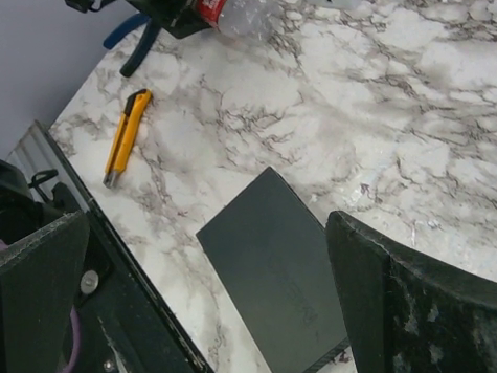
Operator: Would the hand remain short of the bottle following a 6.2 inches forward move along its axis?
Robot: Yes
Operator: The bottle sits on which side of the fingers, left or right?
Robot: Right
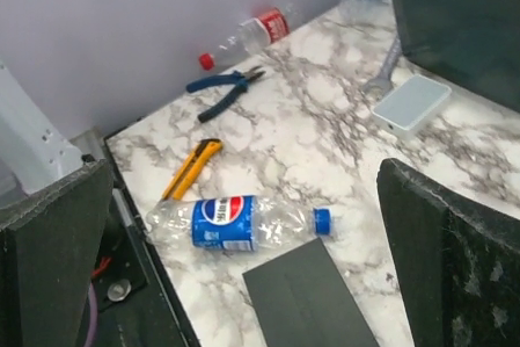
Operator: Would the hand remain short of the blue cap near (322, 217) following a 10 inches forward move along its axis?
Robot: No
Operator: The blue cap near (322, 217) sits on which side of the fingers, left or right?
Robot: Right
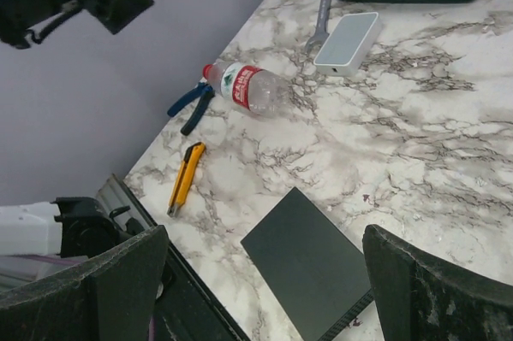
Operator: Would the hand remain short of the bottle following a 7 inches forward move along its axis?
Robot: Yes
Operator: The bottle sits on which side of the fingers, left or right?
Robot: Left
